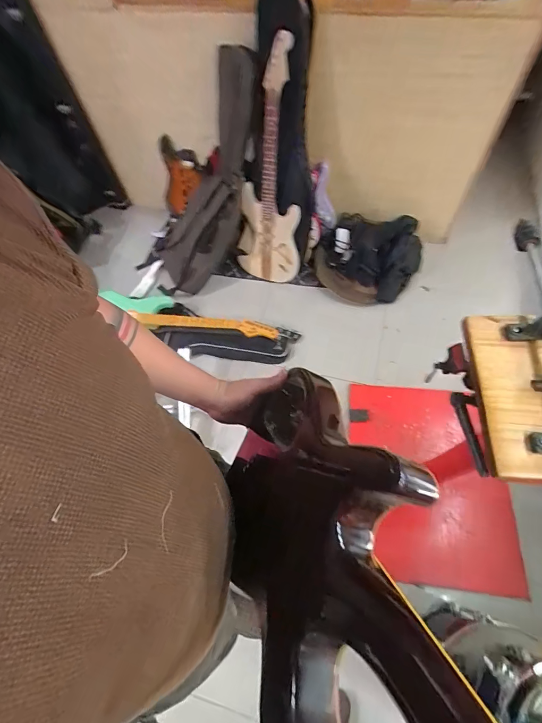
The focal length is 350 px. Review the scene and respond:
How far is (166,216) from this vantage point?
2.064 meters

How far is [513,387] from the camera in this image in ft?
1.945

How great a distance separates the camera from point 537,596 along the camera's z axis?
1212 mm

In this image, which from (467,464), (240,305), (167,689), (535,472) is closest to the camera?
(167,689)

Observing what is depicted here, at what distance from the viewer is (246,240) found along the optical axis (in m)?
1.774

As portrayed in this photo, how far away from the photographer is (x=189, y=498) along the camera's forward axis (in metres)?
0.346

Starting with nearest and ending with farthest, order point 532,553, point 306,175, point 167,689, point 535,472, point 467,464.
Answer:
point 167,689 → point 535,472 → point 467,464 → point 532,553 → point 306,175

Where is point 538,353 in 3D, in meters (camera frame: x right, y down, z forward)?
(0.466, -0.013, 0.615)

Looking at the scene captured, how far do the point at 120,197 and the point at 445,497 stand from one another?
229.9 centimetres

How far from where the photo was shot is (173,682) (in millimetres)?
283

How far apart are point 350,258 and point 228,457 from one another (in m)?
1.398

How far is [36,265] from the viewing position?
228 mm

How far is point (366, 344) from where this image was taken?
1751mm

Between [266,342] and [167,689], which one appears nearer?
[167,689]

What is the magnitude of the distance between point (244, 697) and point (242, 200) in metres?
1.889

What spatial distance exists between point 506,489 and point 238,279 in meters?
1.505

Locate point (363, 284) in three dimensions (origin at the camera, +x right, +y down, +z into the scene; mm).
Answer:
(468, -390, 1779)

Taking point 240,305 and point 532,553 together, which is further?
point 240,305

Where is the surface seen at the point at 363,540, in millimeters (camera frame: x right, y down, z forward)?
(86, 166, 327)

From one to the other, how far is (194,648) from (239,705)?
1165mm

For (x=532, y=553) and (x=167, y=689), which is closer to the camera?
(x=167, y=689)

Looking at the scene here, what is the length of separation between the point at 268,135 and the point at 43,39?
1.061 meters

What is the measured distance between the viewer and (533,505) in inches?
49.73
